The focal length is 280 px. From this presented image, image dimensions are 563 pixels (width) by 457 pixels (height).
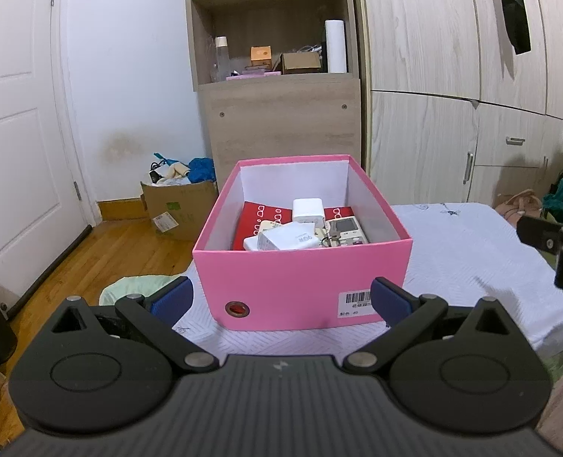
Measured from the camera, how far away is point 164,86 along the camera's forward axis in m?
1.054

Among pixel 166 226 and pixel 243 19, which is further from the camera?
pixel 166 226

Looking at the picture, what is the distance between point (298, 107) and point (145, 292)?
2.401 ft

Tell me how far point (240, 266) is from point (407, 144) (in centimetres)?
69.9

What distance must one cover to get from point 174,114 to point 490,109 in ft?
4.128

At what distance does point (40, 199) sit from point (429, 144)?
1588mm

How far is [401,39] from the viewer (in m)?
0.578

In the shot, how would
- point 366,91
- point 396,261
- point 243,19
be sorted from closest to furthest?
point 396,261, point 366,91, point 243,19

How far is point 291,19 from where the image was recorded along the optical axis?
0.830 m

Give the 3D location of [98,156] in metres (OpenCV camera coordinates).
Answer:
(-0.980, -0.374, 1.220)

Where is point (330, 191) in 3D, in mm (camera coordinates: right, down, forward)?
(91, -68, 513)

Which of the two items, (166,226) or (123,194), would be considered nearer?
(166,226)

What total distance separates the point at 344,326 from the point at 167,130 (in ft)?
3.938

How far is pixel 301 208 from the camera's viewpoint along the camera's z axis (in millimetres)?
465

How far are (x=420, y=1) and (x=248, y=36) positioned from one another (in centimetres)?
64.3

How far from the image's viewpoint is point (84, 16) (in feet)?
2.647

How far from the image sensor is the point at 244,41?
88.0cm

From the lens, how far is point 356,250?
0.711 feet

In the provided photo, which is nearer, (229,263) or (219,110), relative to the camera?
(229,263)

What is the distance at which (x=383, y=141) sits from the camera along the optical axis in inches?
28.86

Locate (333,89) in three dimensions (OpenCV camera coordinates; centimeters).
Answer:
(14.4, -38.4, 69.4)

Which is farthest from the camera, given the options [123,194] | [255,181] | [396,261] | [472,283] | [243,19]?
[123,194]

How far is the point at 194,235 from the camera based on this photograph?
1.102 metres
